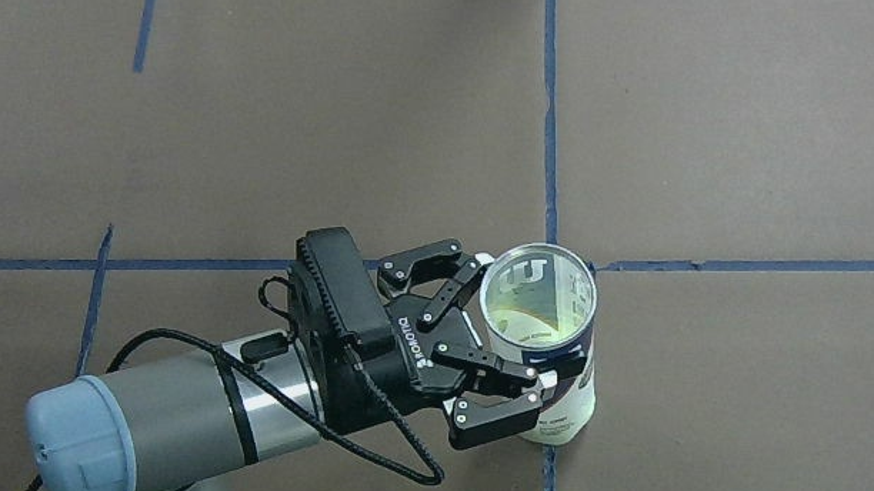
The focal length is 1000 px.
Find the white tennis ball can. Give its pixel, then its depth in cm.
(540, 300), 74.0 cm
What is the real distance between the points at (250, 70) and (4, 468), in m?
0.433
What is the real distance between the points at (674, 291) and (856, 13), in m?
0.361
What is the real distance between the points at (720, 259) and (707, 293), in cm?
3.5
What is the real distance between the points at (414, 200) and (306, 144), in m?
0.119
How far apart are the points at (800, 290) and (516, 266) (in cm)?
31.4
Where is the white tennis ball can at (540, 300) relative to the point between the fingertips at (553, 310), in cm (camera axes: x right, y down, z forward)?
-1.1, -1.1, 5.4
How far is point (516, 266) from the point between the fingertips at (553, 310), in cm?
4.1
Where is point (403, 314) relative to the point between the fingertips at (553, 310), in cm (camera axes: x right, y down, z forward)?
-9.6, 0.6, -3.8
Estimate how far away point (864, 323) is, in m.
0.885
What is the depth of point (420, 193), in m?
0.927
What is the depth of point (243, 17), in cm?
98.8
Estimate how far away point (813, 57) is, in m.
0.981
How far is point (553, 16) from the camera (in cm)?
99.3
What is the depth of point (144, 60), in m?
0.974
